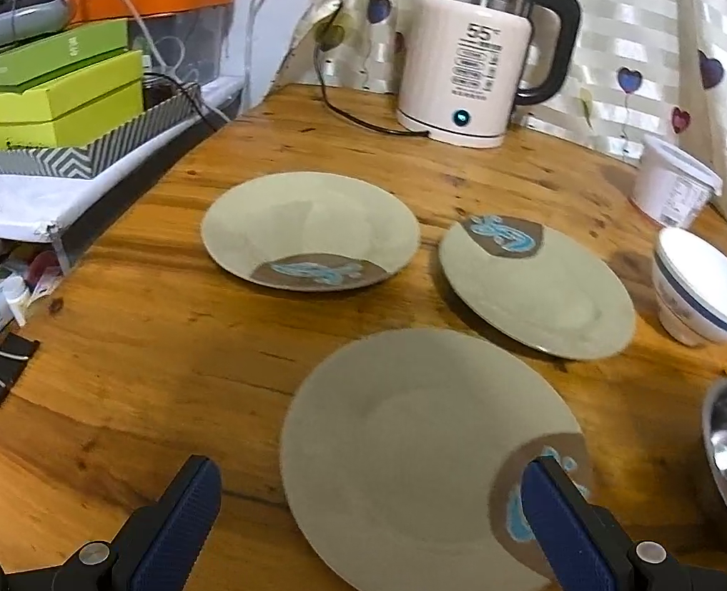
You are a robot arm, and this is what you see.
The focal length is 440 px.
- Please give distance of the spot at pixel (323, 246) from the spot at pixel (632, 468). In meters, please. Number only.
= 0.242
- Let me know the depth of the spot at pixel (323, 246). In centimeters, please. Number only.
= 29.9
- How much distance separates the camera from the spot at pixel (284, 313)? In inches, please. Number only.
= 10.3
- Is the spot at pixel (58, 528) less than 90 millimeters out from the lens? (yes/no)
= no
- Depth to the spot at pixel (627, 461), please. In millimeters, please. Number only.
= 205
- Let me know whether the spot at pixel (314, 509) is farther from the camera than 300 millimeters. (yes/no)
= no
